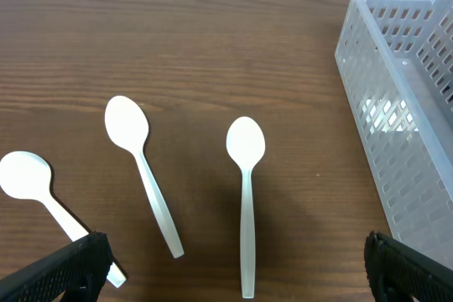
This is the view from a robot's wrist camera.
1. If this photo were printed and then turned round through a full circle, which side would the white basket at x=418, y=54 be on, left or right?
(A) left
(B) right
B
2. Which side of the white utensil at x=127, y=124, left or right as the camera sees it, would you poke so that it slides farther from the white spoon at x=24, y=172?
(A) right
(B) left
B
